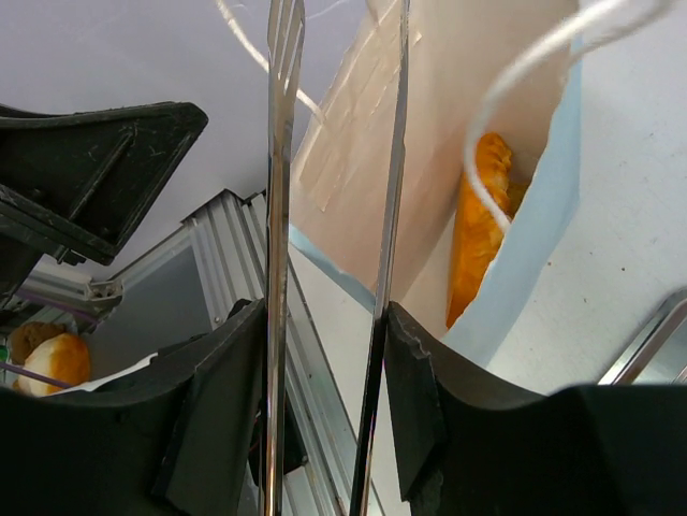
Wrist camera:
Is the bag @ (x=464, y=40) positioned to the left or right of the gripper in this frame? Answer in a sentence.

Relative to my fingers, the bag is on my right.

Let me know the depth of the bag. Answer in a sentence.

From where the picture was taken, the bag is about 11.9in away.

